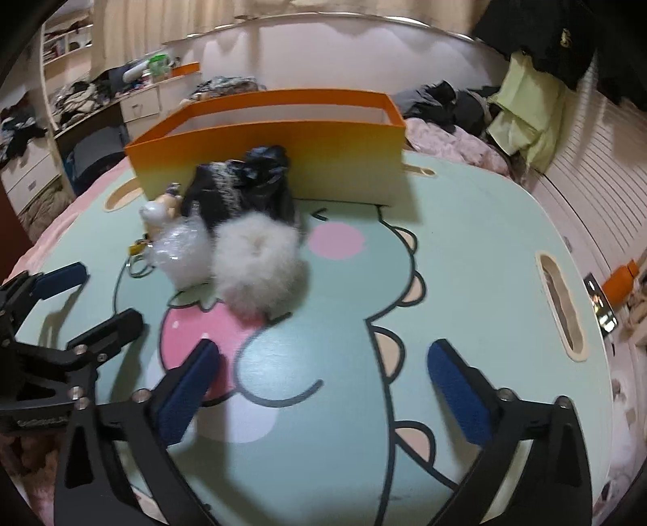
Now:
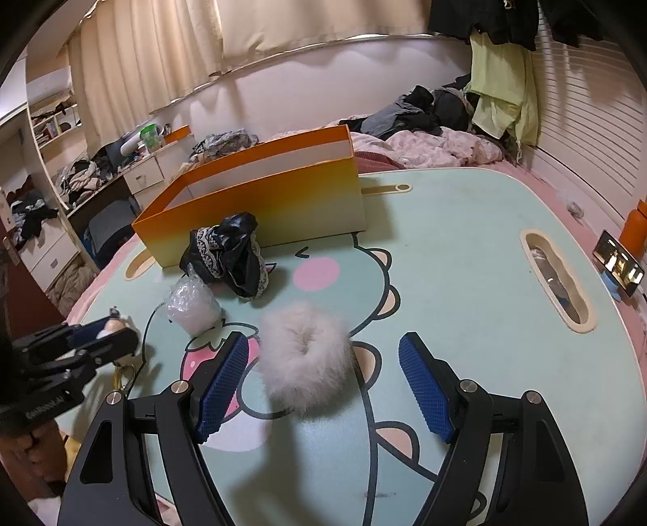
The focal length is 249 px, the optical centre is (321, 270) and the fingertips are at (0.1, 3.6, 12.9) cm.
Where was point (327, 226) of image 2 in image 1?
[354, 191]
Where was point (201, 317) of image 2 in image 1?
[196, 269]
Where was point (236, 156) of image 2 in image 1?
[254, 96]
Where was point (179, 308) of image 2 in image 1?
[171, 255]
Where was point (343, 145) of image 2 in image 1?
[377, 113]
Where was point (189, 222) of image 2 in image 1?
[191, 156]
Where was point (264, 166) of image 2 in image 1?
[286, 112]
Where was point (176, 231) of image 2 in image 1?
[174, 163]
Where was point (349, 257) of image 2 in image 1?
[374, 231]
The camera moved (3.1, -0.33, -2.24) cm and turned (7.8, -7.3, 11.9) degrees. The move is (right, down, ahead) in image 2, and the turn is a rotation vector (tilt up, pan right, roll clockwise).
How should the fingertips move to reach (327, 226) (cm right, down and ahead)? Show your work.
Match in image 1: (354, 191)
Lens distortion: small
Without the rotation = (354, 191) rotated by (-7.8, 7.3, -11.9) degrees = (372, 217)
Shift in x = 372 − 327 = 45 px
Pixels from centre = 372 − 321 = 51 px
Depth = (focal length × move right − pixels from centre × move ahead) / shift = (249 × 3.1 − 51 × (-2.24)) / 45 = (771.9 − (-114.24)) / 45 = 886.14 / 45 = 19.7 cm
Right of the camera = (x − centre x) × depth / focal length = (327 − 321) × 19.7 / 249 = 0.5 cm
Down from the camera = (y − centre y) × depth / focal length = (226 − 270) × 19.7 / 249 = -3.5 cm
Offset = (right, down, depth) − fingertips = (0.5, -3.5, 19.7) − (0.1, 3.6, 12.9) = (0.4, -7.1, 6.8) cm
If I closed now, would that point be between the fingertips? no
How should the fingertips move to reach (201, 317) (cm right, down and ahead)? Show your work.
Match in image 1: (196, 269)
Lens distortion: too large to triangulate
Depth ≈ 14.9 cm
Right of the camera ≈ -7.9 cm
Down from the camera ≈ 3.1 cm
Offset = (right, down, depth) − fingertips = (-7.9, 3.1, 14.9) − (0.1, 3.6, 12.9) = (-8.0, -0.5, 2.0) cm
If I closed now, would that point be between the fingertips? no
